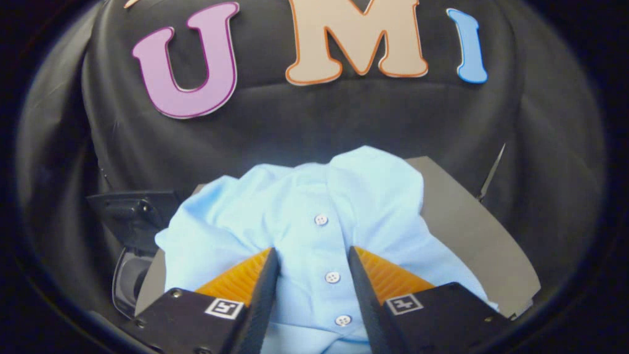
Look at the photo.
From the spot at 355,103, how far is the spot at 461,194? [centimeters]
30.2 cm.
how far away is the spot at 272,25 from the camera in this shot
[centimeters]
27.6 cm.
please estimate depth for the spot at 334,127
[centimeters]
43.7 cm.
The spot at 424,159 and the spot at 464,258: which is further from the camera?
The spot at 424,159.
What's the distance to the spot at 461,194 from the camera position? [centimeters]
20.5 cm.
camera distance: the spot at 355,103 less than the spot at 476,146?
Yes.
